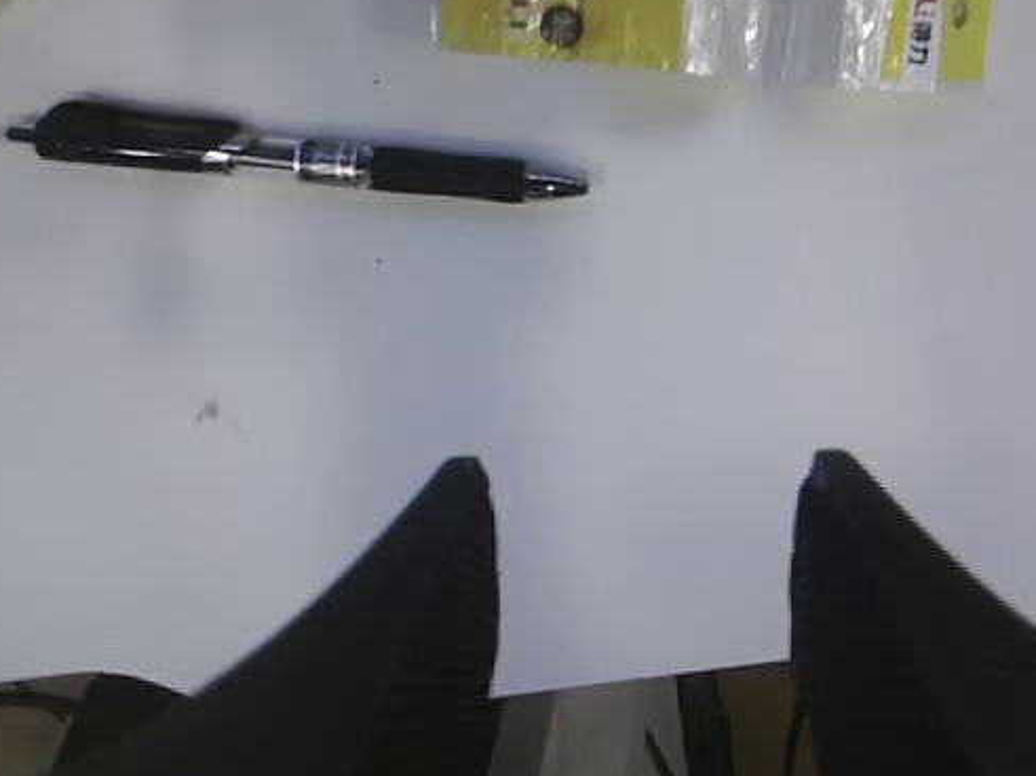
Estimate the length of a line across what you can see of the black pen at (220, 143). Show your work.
True span: about 14.8 cm
Opposite edges: (12, 123), (583, 178)
Span in pixels = sqrt((583 - 12)^2 + (178 - 123)^2) = 574 px
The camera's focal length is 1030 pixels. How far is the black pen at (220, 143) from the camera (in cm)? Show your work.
Distance = focal length * true span / span in pixels = 1030 * 14.8 / 574 = 26.6 cm
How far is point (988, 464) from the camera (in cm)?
27.8
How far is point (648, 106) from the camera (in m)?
0.262
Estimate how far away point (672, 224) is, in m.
0.268
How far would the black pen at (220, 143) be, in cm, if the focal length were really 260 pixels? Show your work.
Distance = focal length * true span / span in pixels = 260 * 14.8 / 574 = 6.7 cm
